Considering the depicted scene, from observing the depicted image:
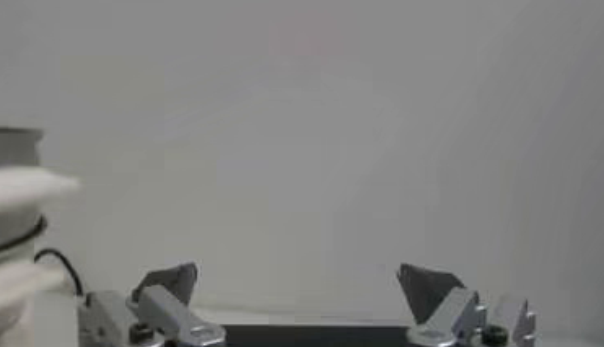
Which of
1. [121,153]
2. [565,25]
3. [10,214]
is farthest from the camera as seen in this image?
[121,153]

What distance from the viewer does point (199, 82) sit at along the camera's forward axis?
0.643m

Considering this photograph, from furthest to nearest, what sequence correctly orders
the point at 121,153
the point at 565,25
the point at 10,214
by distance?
the point at 121,153 → the point at 565,25 → the point at 10,214

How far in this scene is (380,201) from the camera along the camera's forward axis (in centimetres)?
63.3

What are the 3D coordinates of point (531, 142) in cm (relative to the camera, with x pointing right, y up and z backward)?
(25.5, 3.5, -60.5)

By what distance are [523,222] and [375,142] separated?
0.618 ft

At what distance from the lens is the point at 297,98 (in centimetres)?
63.1

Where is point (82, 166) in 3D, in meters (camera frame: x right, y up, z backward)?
(-0.285, 0.009, -0.675)

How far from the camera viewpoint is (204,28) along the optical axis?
2.085 ft

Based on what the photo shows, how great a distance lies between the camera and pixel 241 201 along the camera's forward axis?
0.654 meters

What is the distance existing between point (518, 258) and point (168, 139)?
0.436 metres

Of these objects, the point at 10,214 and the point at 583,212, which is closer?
the point at 10,214

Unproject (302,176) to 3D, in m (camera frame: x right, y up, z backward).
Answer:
(-0.001, -0.003, -0.641)

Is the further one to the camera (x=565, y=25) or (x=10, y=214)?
(x=565, y=25)

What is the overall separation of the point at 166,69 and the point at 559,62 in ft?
1.483

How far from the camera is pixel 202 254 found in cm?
66.7

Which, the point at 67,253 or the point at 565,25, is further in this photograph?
the point at 67,253

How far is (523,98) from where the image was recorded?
0.600 meters

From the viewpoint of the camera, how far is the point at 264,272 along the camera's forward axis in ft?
2.163

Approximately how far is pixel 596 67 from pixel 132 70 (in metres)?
0.536

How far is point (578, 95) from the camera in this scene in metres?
0.594

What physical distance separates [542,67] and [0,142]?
1.763ft

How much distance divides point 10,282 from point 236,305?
38.5 centimetres
